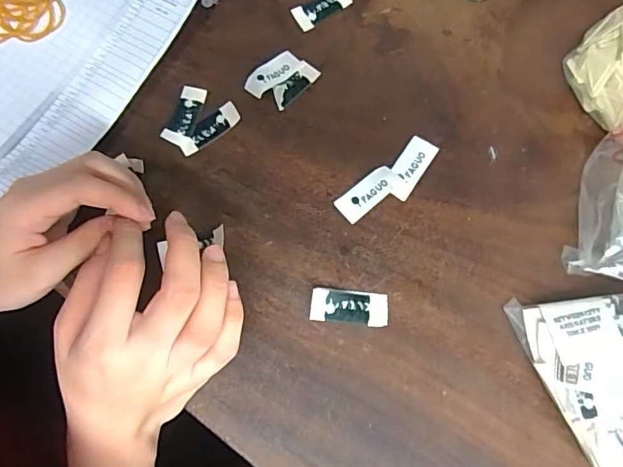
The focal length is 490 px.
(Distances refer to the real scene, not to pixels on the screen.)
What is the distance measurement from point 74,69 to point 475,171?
292 millimetres

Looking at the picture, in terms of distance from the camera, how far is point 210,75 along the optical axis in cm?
36.0

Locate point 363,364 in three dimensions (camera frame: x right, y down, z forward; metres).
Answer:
(0.033, 0.083, 0.313)

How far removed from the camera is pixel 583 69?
0.354m

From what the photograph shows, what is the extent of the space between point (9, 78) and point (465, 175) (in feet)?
1.064

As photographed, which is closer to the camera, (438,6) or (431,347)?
(431,347)

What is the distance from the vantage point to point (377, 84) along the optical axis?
36.6 cm

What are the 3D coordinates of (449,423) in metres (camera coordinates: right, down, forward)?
(0.085, 0.117, 0.305)

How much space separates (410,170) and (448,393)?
0.149m

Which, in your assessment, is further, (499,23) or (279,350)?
(499,23)

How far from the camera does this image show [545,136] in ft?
1.183

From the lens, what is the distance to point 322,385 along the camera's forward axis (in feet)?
1.012

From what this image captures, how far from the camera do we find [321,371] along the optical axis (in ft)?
1.018

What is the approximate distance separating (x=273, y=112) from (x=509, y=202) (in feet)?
0.587

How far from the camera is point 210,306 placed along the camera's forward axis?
0.237 meters

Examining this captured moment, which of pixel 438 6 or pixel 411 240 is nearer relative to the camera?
pixel 411 240

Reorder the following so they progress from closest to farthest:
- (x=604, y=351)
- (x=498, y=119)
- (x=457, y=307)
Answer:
(x=604, y=351), (x=457, y=307), (x=498, y=119)

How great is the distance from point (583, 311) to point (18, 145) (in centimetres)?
37.7

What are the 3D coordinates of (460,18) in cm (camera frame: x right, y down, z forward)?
(11.4, -16.4, 37.8)

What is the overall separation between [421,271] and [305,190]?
0.316 feet

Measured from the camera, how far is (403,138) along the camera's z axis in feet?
1.156

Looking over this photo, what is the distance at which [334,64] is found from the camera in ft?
1.210

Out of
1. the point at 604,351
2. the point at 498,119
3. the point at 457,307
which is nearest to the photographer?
the point at 604,351
